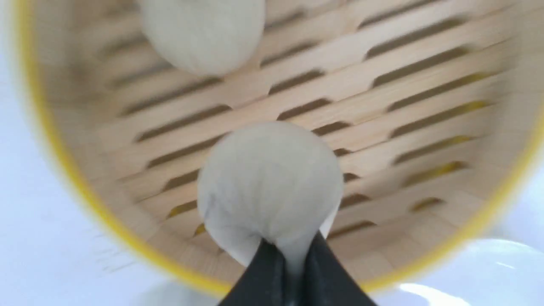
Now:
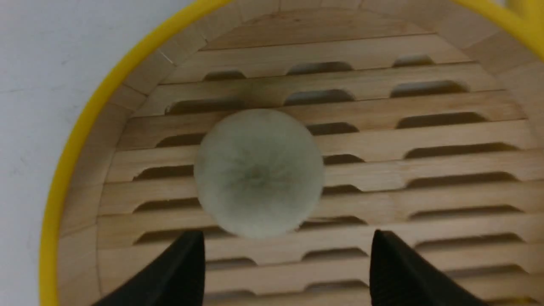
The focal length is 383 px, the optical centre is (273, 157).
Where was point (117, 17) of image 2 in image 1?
out of view
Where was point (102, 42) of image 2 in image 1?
out of view
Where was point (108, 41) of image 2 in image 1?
out of view
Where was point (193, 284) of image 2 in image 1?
on the gripper
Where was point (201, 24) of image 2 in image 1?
out of view
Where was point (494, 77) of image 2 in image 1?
out of view
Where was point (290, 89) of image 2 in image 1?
out of view
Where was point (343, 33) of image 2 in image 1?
out of view
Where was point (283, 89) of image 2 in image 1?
out of view
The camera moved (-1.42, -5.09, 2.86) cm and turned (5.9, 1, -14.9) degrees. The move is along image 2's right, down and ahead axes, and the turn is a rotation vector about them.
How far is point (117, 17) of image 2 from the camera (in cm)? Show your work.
Same point in image 1: out of view, so can't triangulate
Depth by eye: about 21.6 cm
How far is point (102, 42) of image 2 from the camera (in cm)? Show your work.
Same point in image 1: out of view, so can't triangulate
Depth by eye: about 21.5 cm
